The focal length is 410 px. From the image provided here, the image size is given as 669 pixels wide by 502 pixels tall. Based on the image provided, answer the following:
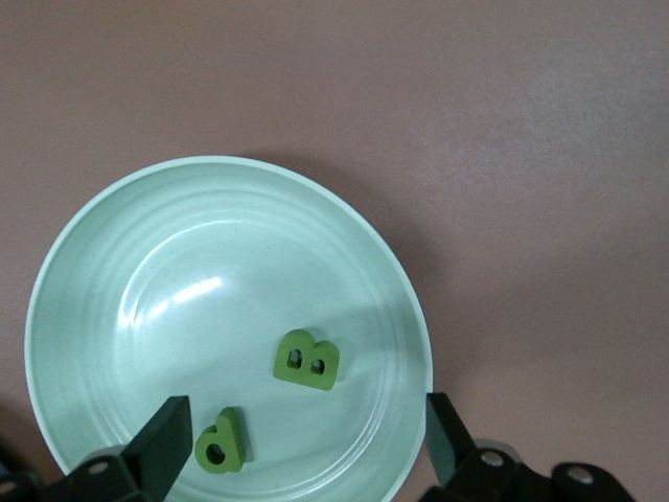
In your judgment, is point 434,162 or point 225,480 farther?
point 225,480

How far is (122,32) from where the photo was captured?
207 millimetres

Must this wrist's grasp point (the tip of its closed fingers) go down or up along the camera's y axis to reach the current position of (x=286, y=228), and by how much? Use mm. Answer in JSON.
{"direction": "up", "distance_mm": 72}

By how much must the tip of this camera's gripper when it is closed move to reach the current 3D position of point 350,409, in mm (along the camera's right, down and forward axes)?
(18, 19, 39)

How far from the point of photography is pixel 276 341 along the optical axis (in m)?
0.207

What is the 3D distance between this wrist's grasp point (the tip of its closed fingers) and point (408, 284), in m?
0.062

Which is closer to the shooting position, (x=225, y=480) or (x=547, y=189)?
(x=547, y=189)

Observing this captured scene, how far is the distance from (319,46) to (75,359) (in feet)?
0.664

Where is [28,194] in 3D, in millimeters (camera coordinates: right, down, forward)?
(-171, -33, 222)

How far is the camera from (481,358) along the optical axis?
19.9 centimetres

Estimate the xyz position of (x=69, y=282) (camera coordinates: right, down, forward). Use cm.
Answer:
(-13.5, 1.5, 20.2)

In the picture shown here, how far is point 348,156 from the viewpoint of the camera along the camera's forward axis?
199 millimetres

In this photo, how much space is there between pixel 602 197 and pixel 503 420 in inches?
4.64

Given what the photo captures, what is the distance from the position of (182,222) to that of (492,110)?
0.526ft

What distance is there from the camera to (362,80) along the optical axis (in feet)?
0.639

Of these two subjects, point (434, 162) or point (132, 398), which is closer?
point (434, 162)

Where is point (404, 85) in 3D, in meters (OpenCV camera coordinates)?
(0.032, -0.080, 0.192)

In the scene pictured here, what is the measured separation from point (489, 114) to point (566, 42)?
45 millimetres

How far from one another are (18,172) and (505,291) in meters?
0.267

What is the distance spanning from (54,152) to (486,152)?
226mm

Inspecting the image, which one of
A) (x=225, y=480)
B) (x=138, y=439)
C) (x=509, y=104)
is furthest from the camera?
(x=225, y=480)

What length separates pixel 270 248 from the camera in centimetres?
20.2

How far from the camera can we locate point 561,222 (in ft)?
0.620

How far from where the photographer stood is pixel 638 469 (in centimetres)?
19.4

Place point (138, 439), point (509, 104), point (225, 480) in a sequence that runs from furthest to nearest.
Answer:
point (225, 480) → point (509, 104) → point (138, 439)

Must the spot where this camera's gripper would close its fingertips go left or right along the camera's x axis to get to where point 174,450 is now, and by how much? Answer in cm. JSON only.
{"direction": "left", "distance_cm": 4.2}

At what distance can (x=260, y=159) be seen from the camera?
20.4 centimetres
